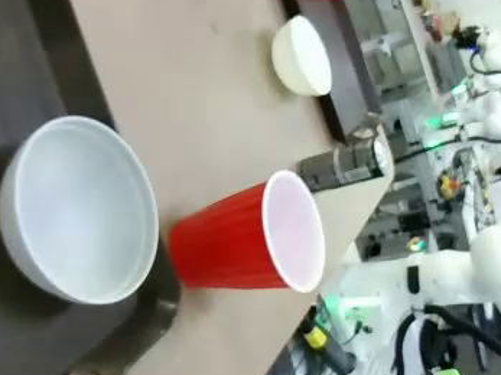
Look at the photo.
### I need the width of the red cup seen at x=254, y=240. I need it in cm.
7.5

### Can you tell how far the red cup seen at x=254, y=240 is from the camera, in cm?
37.2

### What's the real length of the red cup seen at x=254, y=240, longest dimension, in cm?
13.0

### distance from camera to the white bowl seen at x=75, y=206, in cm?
32.2

